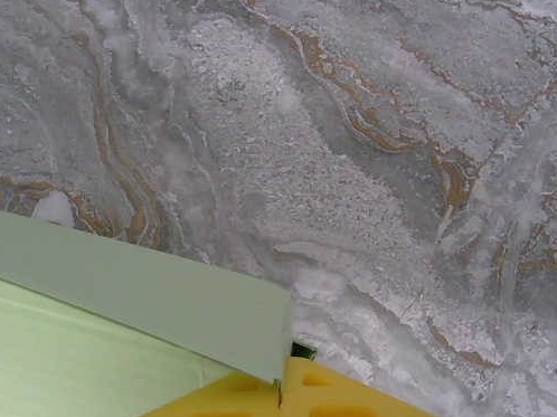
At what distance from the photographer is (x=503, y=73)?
23.2 cm

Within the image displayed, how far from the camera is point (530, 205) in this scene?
220mm

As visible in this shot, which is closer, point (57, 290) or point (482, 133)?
point (57, 290)

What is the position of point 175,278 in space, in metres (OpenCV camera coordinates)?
(-0.024, 0.016, 0.099)

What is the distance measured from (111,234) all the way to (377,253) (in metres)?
0.130

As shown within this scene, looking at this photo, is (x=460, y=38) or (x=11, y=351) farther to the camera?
(x=460, y=38)

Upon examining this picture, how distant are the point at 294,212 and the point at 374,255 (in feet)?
0.144

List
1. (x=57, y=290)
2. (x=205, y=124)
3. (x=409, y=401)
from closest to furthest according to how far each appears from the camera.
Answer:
(x=57, y=290), (x=409, y=401), (x=205, y=124)

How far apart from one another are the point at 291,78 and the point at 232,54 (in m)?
0.034

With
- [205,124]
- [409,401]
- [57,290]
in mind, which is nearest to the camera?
[57,290]

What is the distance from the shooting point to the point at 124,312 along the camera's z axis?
8.5cm

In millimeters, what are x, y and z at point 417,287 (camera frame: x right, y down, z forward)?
(67, 38, 211)

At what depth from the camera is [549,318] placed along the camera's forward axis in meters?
0.210

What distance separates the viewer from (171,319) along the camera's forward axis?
85 mm

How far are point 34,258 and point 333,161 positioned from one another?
15.4 centimetres

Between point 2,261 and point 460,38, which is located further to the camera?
point 460,38

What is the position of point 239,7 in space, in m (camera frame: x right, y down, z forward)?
(-0.021, -0.107, 0.234)

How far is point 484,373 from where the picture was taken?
0.670 ft

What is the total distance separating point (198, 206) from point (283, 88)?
7.5 cm

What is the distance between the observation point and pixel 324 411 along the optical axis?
7.1cm

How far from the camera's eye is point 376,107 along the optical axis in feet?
0.743

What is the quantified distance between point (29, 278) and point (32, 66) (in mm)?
179

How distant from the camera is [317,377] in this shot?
8.2cm
